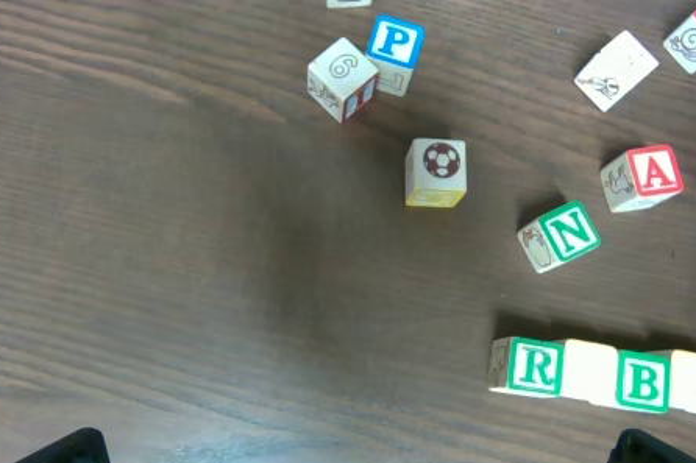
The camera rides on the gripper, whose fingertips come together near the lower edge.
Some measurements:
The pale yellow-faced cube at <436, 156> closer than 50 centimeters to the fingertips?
yes

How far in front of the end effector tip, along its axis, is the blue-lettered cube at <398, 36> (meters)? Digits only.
0.258

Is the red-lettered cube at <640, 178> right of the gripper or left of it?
right

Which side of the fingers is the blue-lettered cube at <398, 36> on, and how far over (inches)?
right by 1.0

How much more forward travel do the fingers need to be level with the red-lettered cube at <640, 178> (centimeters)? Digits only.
21.9

